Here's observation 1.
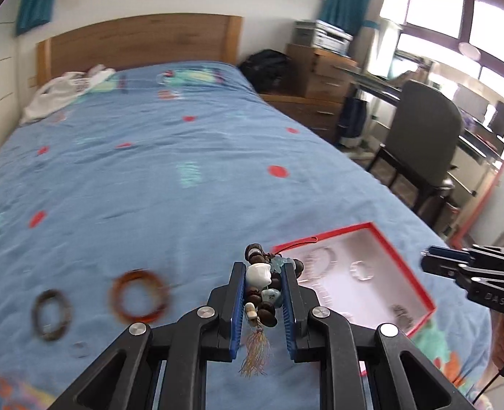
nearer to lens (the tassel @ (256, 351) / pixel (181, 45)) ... tassel @ (256, 351)
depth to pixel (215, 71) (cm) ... 114
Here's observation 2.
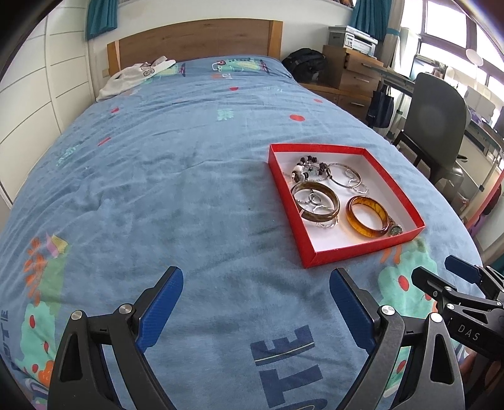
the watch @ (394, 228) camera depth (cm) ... 24
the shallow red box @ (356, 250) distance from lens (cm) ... 20
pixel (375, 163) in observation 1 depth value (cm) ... 114
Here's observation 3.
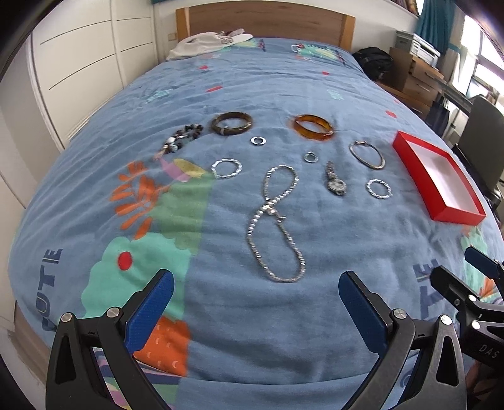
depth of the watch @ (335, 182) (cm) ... 25
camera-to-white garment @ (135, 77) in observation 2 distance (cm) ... 88
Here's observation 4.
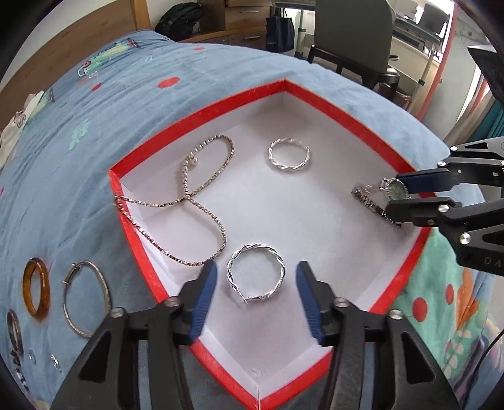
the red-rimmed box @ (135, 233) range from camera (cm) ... 11
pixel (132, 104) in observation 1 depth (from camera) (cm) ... 78
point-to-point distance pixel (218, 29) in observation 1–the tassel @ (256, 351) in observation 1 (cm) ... 179
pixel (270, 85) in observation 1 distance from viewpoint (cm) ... 148
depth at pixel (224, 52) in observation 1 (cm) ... 138
